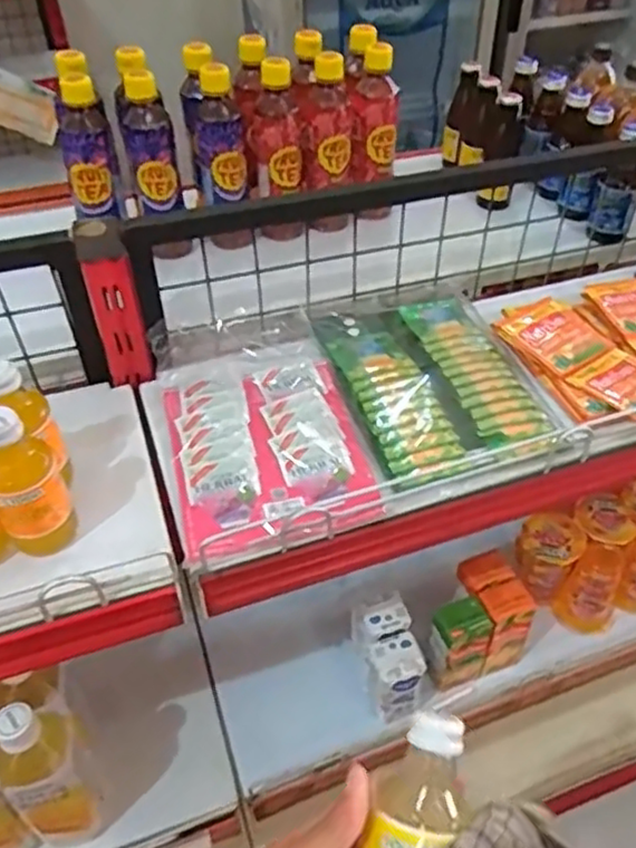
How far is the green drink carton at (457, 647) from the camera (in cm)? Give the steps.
Opposite edges: (466, 595), (451, 687)
True size ≈ 9.9 cm
Size in the image = sqrt((466 - 451)^2 + (687 - 595)^2) = 93 px
Focal length ≈ 710 px
Distance = focal length * true size / size in the image = 710 * 9.9 / 93 = 75.6 cm
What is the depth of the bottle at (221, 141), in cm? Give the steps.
Opposite edges: (213, 61), (225, 203)
True size ≈ 16.0 cm
Size in the image = sqrt((225 - 213)^2 + (203 - 61)^2) = 143 px
Distance = focal length * true size / size in the image = 710 * 16.0 / 143 = 79.4 cm
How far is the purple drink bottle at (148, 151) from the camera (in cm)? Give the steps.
Opposite edges: (138, 70), (160, 213)
True size ≈ 15.9 cm
Size in the image = sqrt((160 - 138)^2 + (213 - 70)^2) = 145 px
Distance = focal length * true size / size in the image = 710 * 15.9 / 145 = 77.9 cm
